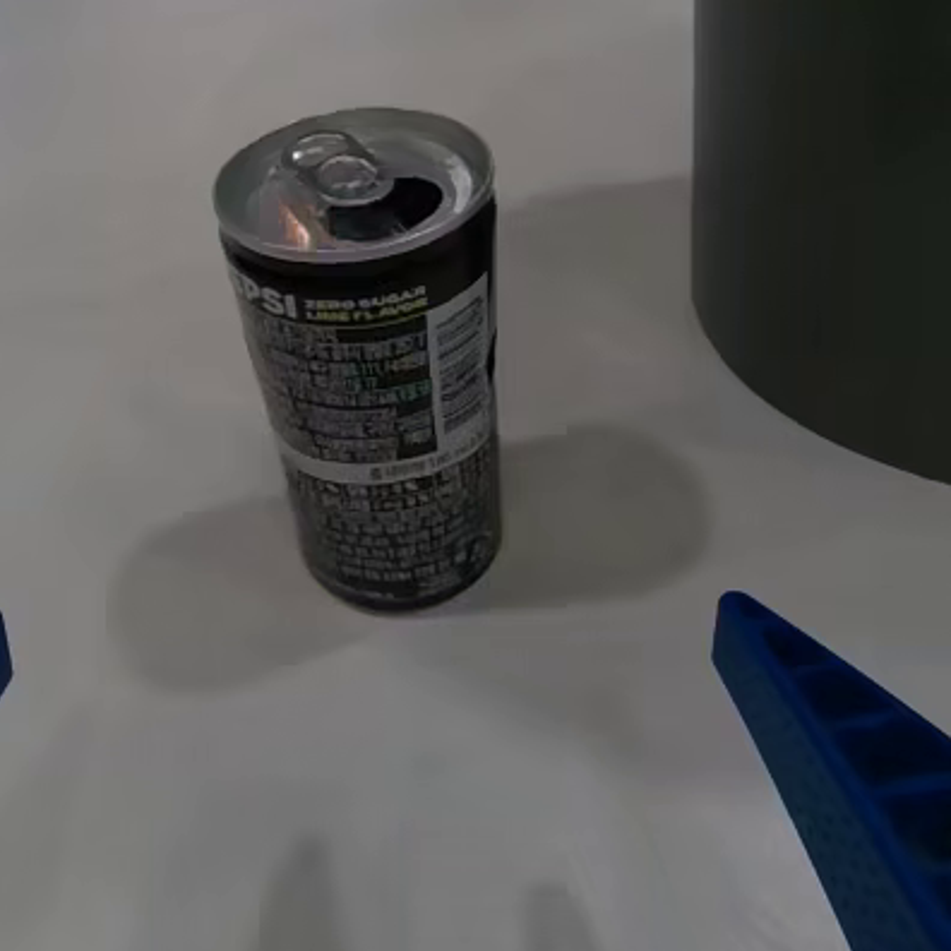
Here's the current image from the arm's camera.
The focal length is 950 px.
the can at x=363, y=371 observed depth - 0.173 meters
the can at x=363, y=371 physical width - 0.048 meters
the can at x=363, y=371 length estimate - 0.114 meters
